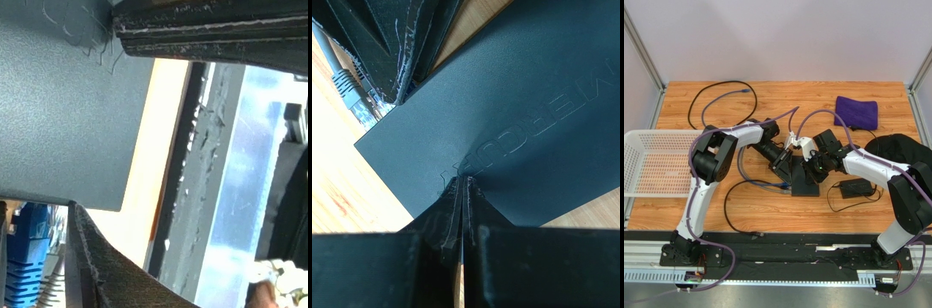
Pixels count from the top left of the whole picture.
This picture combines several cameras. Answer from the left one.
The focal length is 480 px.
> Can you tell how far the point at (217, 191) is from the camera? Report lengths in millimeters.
~450 millimeters
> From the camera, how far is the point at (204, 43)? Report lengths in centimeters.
~13.1 centimeters
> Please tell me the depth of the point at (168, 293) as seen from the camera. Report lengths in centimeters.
~8.5 centimeters
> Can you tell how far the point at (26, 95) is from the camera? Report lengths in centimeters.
~11.4 centimeters
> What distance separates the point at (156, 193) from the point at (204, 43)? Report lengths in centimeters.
~18.2 centimeters
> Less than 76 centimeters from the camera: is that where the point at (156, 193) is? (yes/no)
Yes
